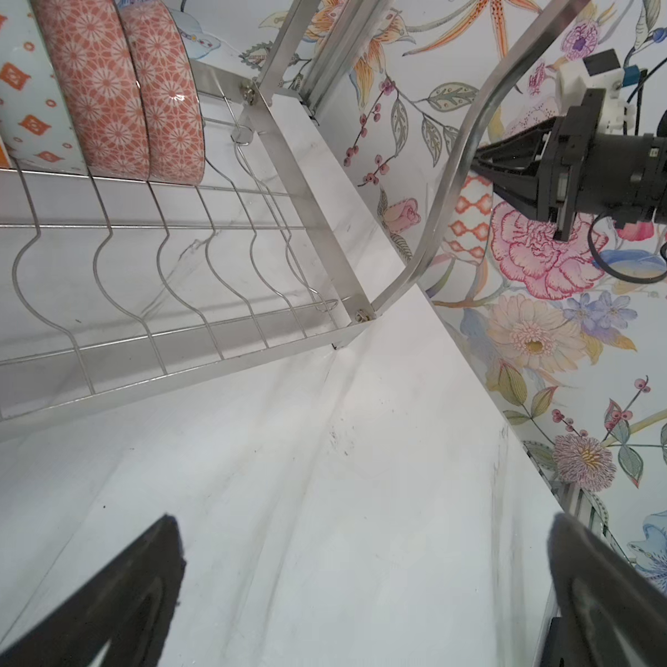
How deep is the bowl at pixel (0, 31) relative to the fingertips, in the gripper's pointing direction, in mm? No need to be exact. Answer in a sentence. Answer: Ignoring sideways offset, the bowl at pixel (0, 31) is ahead of the fingertips along the gripper's axis by 167 millimeters.
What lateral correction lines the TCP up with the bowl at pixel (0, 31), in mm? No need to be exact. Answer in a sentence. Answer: Lining my fingers up with the bowl at pixel (0, 31) takes a sideways move of 179 millimeters left.
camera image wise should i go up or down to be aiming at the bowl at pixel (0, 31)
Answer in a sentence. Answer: In the wrist camera image, pointing straight at the bowl at pixel (0, 31) requires the gripper to move up.
